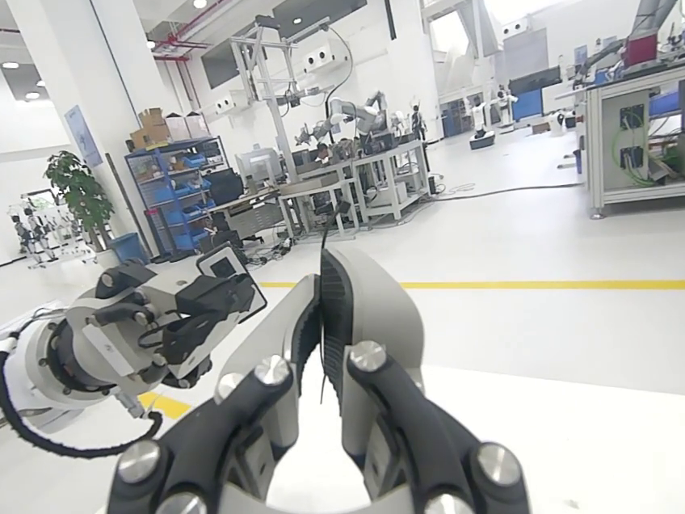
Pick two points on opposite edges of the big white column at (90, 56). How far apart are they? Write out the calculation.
Real size ≈ 117.5 cm
Edge pixels: (43, 78), (143, 32)
Size in pixels = √((143 − 43)² + (78 − 32)²) = 110 px
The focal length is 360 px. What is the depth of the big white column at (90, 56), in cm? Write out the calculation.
Distance = focal length × real size / size in pixels = 360 × 117.5 / 110 = 384.5 cm
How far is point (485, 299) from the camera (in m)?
1.974
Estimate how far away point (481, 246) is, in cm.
268.3
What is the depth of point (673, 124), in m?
2.681
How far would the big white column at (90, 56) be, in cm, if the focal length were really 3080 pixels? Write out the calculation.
Distance = focal length × real size / size in pixels = 3080 × 117.5 / 110 = 3290.0 cm
